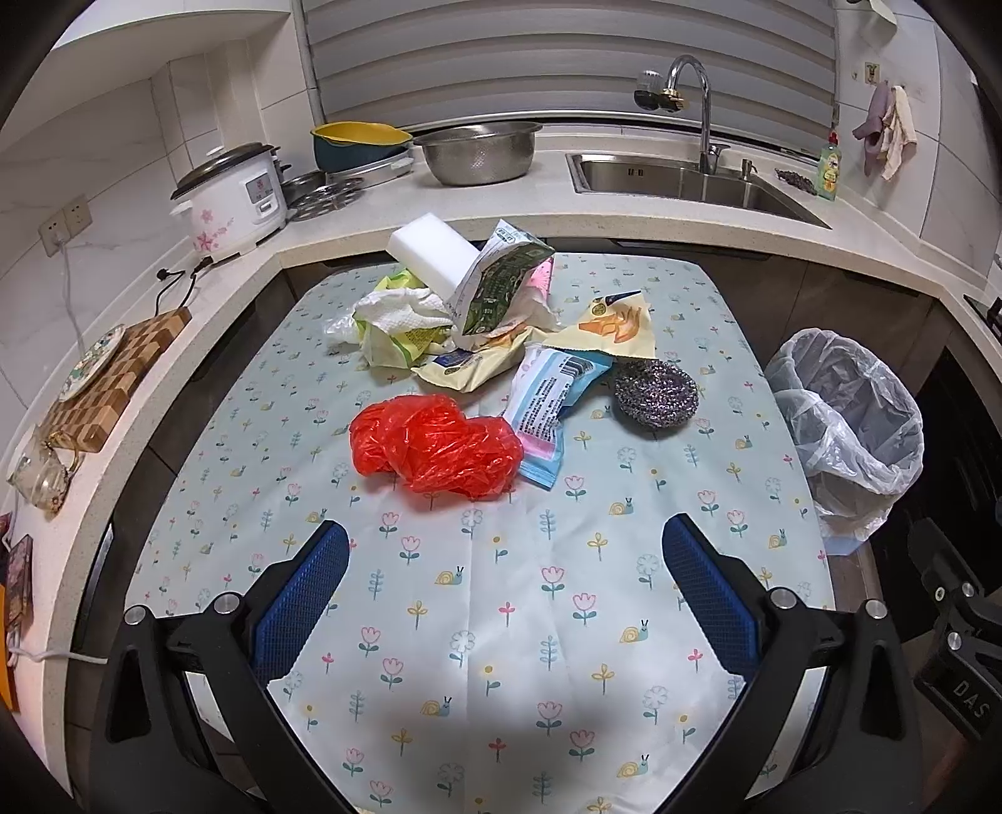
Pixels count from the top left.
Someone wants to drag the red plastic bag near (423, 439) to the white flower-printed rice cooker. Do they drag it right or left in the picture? left
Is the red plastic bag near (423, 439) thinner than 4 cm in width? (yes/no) no
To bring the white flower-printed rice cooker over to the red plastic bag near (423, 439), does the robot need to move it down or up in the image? down
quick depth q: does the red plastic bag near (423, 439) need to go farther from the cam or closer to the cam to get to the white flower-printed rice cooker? farther
